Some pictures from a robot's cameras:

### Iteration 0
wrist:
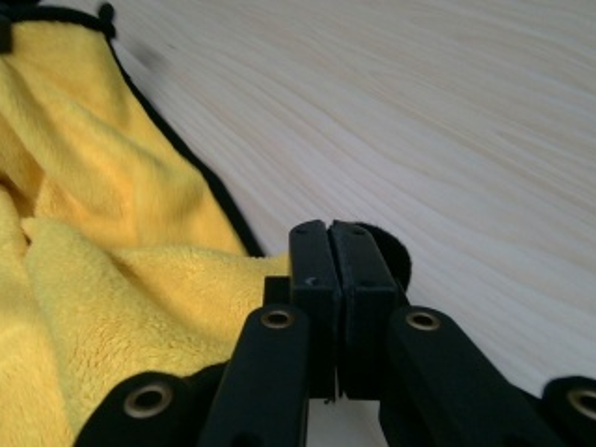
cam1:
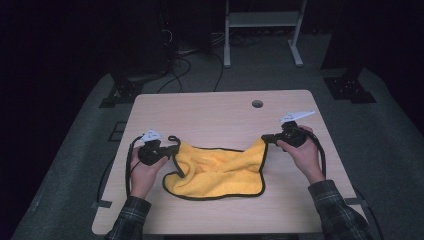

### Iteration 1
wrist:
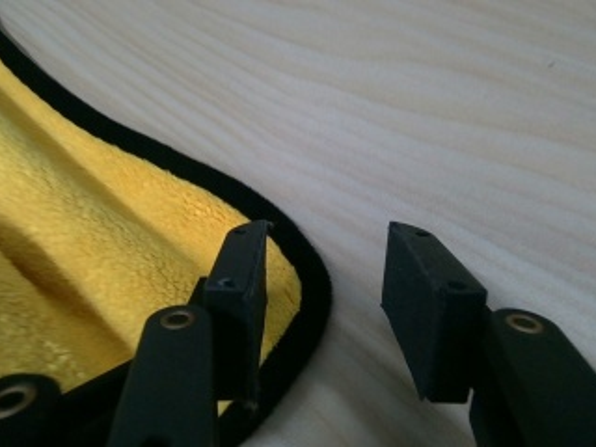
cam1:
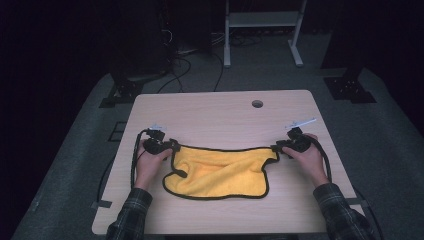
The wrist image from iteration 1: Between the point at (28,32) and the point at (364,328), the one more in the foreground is the point at (364,328).

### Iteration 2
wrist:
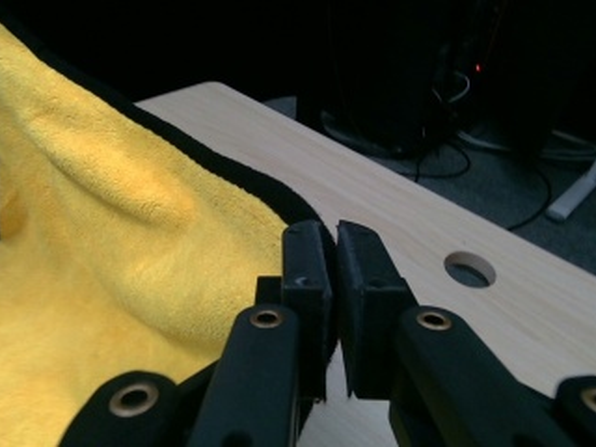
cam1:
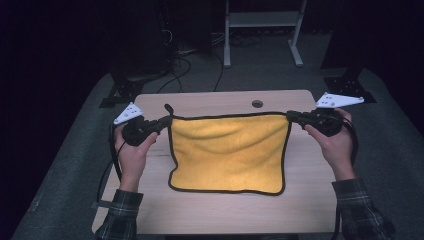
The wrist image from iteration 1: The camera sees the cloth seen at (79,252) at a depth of 0.129 metres.
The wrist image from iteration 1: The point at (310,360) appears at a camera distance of 0.115 metres.
